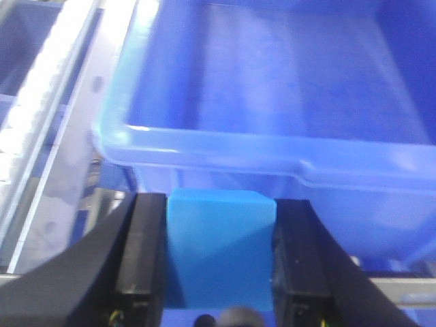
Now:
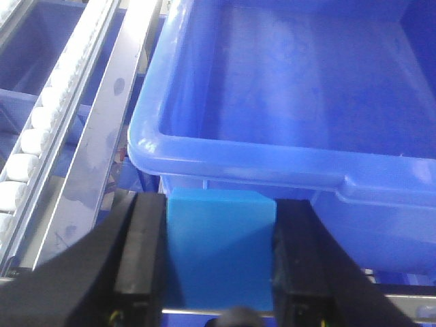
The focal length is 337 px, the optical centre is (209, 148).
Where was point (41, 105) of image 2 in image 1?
[19, 104]
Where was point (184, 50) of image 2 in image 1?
[156, 45]
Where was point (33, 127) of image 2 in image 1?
[10, 127]
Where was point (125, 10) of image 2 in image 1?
[103, 10]
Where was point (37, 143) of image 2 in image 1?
[18, 143]
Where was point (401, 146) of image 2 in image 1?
[375, 136]
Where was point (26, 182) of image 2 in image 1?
[6, 181]
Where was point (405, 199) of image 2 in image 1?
[362, 181]
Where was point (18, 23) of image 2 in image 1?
out of view
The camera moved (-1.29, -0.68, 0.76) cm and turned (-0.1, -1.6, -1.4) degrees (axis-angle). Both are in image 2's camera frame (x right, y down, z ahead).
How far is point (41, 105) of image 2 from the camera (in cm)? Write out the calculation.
In image 1: (19, 104)
Lens distortion: small
Without the rotation = (19, 104) rotated by (0.1, 1.6, 1.4) degrees = (32, 100)
Disparity in x = 32 - 41 = -9 px, too small to triangulate
Depth by eye: about 43.8 cm
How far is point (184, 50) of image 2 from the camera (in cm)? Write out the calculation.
In image 1: (156, 45)
Lens distortion: small
Without the rotation = (156, 45) rotated by (0.1, 1.6, 1.4) degrees = (168, 44)
Disparity in x = 168 - 184 = -16 px
Pixels from centre = 168 - 209 = -41 px
Depth = (focal length * move right - pixels from centre * move ahead) / disparity = (337 * (-1.29) - (-41) * 0.76) / (-16) = (-434.73 - (-31.16)) / (-16) = -403.57 / (-16) = 25.2 cm
